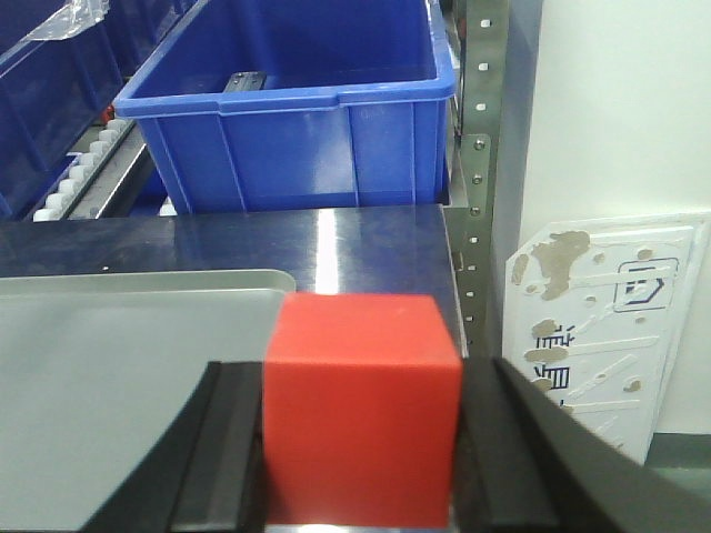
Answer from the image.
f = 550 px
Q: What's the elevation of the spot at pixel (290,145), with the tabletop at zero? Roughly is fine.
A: Its height is 76 mm.
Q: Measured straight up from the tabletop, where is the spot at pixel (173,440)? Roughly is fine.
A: Its height is 234 mm.
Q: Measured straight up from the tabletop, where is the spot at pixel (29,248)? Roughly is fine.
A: It's 0 mm up.
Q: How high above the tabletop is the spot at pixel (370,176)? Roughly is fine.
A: Its height is 32 mm.
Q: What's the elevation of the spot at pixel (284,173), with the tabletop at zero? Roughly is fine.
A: Its height is 42 mm.
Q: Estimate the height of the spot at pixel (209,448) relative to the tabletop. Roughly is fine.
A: It's 232 mm up.
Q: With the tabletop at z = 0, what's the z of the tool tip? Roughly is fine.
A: The tips are 209 mm up.
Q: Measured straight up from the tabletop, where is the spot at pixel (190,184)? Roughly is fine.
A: Its height is 33 mm.
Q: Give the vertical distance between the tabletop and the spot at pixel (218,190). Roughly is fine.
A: Its height is 24 mm.
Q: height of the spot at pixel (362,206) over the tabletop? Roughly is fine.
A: Its height is 0 mm.
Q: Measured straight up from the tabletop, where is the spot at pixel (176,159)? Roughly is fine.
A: It's 66 mm up.
